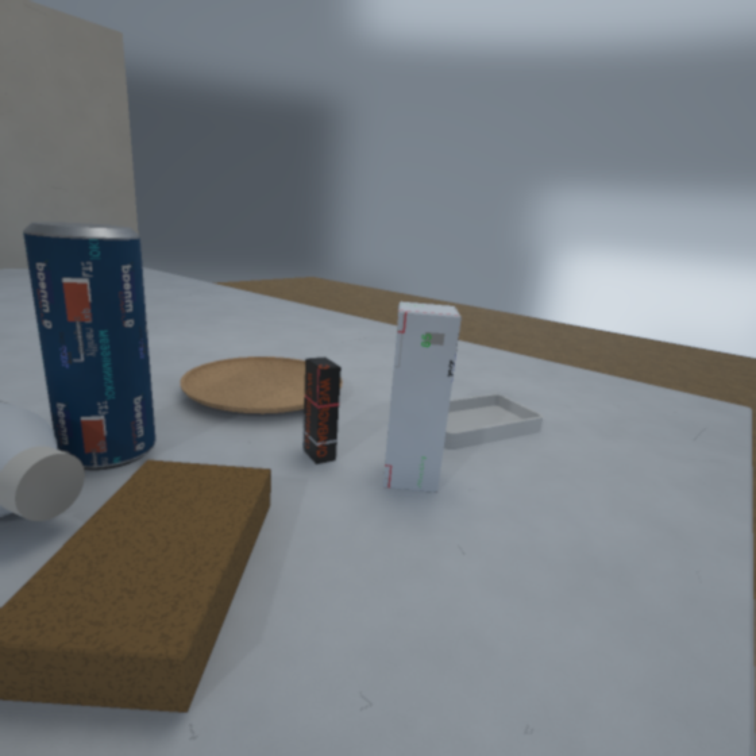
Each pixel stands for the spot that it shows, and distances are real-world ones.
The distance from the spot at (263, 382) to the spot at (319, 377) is 160 millimetres.
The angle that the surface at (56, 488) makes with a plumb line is 0 degrees.
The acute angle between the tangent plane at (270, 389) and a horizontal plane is 0 degrees.
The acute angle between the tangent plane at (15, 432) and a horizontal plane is 31 degrees.
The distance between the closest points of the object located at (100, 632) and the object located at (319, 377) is 50 millimetres.
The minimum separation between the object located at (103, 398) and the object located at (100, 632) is 38 millimetres.
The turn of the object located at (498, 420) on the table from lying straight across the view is 29 degrees.
